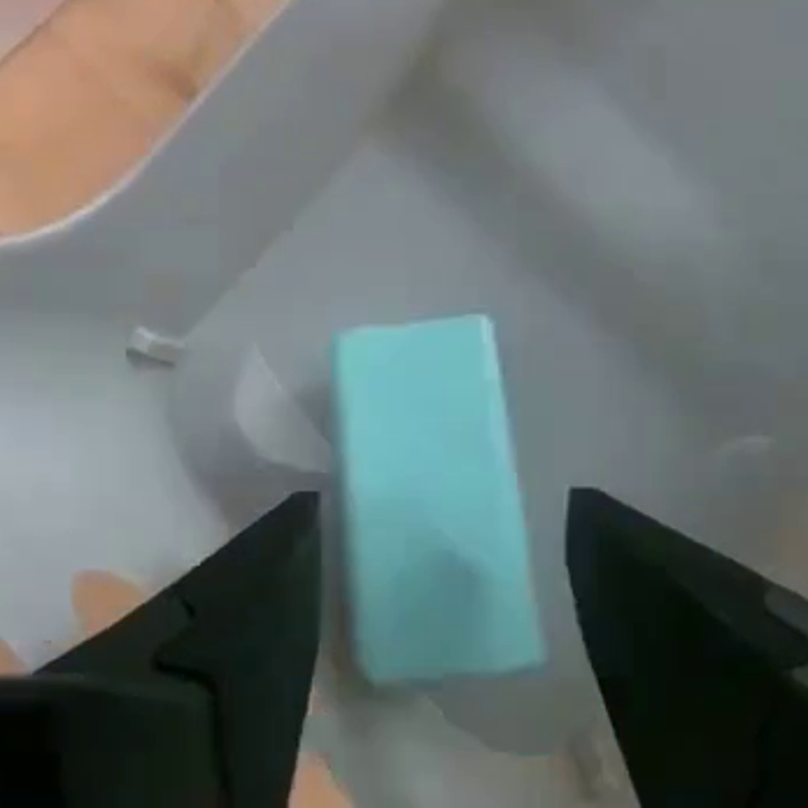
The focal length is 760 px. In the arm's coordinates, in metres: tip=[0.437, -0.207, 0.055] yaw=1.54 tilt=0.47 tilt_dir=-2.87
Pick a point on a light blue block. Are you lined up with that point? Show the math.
Light blue block: at (443, 606)
Going straight down, the gripper lands at: (463, 508)
Error right in the image ~ -0.003 m
Error up in the image ~ -0.018 m
Image right, in the arm's axes = (cos(yaw), sin(yaw)) = (cos(1.54), sin(1.54)) = (0.031, 1.000)
Image up, in the arm's axes = (-sin(yaw), cos(yaw)) = (-1.000, 0.031)
Move = error right * image right + error up * image up = -0.003 * (0.031, 1.000) + (-0.018) * (-1.000, 0.031) = (0.018, -0.004) m
Goal = tip + move = (0.437, -0.207) + (0.018, -0.004) = (0.455, -0.211) m
Distance to move = sqrt(0.018**2 + (-0.004)**2) = 0.018 m
Lined up (within 0.02 m)? 0.018 < 0.02, so yes
